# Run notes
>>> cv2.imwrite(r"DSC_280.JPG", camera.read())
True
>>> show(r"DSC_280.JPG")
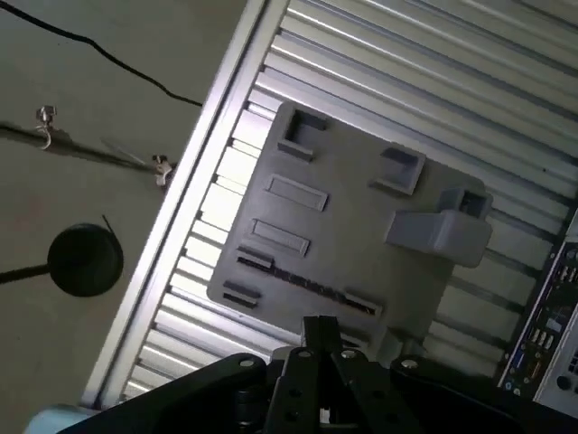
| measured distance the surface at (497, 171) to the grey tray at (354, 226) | 0.155 m |
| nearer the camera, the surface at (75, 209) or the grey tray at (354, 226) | The grey tray at (354, 226) |
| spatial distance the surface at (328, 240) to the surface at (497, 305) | 0.184 m |
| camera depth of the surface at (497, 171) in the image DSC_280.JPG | 0.353 m |
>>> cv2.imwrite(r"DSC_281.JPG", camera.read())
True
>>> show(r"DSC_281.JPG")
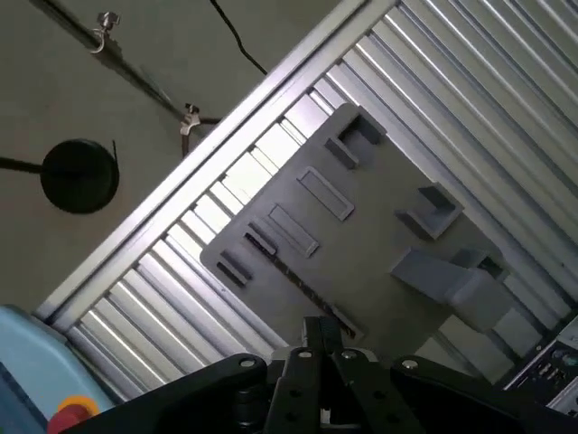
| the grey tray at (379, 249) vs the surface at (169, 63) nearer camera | The grey tray at (379, 249) |
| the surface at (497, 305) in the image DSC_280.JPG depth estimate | 0.355 m |
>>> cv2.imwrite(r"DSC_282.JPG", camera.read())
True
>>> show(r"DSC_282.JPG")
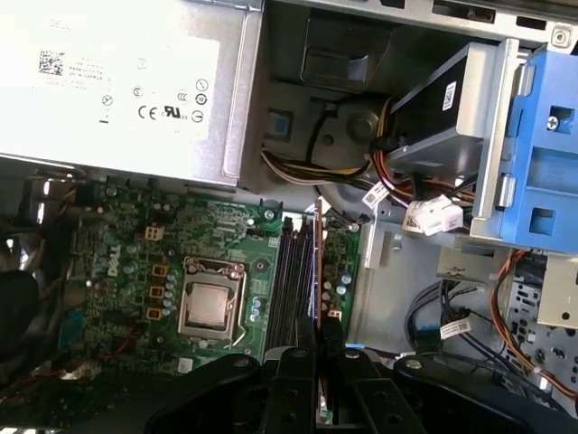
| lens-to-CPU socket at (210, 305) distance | 0.298 m |
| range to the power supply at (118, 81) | 0.152 m |
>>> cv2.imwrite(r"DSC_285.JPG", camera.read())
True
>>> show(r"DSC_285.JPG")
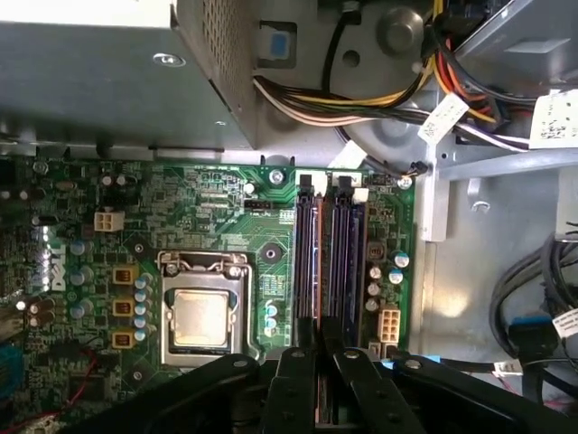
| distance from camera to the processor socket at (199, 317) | 0.201 m |
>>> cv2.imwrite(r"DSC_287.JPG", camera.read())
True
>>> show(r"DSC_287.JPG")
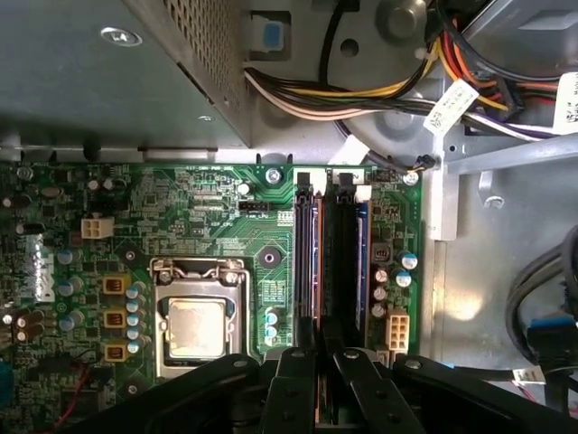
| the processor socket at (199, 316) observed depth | 0.189 m |
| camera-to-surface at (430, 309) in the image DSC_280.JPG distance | 0.349 m |
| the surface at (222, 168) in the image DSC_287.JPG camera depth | 0.189 m |
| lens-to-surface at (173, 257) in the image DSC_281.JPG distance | 0.342 m |
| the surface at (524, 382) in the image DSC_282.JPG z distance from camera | 0.237 m |
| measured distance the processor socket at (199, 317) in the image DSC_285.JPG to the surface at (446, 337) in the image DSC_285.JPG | 0.154 m |
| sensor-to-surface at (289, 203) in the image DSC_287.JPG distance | 0.189 m |
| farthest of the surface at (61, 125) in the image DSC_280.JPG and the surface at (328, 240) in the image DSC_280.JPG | The surface at (61, 125) in the image DSC_280.JPG |
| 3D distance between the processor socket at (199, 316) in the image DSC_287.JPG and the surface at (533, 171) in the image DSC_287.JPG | 0.206 m |
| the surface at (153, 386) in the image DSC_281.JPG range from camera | 0.343 m |
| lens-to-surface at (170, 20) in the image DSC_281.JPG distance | 1.107 m |
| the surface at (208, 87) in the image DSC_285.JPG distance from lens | 0.090 m |
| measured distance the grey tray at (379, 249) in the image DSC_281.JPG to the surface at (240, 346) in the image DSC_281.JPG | 0.163 m |
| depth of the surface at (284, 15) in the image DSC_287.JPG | 0.192 m |
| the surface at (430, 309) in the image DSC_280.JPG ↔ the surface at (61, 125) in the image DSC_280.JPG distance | 1.239 m |
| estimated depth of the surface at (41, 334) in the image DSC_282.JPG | 0.230 m |
